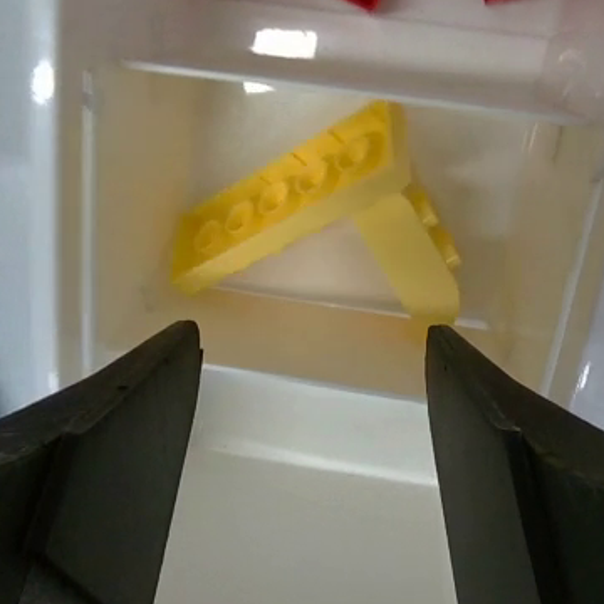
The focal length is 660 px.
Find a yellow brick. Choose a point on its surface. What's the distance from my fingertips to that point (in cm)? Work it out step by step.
Where the fingertips would meet: pixel (309, 339), depth ≈ 14.9 cm
Yellow brick: pixel (356, 163), depth ≈ 20.3 cm
Ahead = object depth − fingertip depth = 20.3 − 14.9 = 5.4 cm
Right of the fingertips ≈ 1.2 cm
Down from the fingertips ≈ -4.7 cm
Distance = √(ahead² + right² + down²) = √(5.4² + 1.2² + (-4.7)²) = 7.3 cm
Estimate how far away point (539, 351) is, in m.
0.190
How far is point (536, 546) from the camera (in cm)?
6.7
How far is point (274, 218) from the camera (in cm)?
21.1
